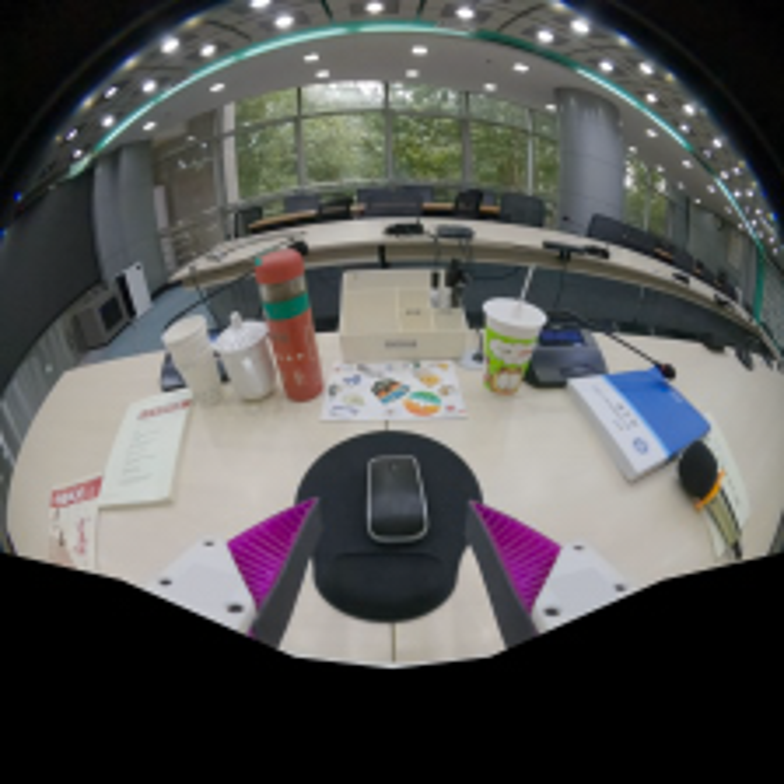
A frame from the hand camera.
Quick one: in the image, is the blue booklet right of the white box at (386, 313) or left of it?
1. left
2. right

2.

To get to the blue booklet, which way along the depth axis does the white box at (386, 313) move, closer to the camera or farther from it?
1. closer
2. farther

1.

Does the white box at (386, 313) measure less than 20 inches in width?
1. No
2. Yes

2.

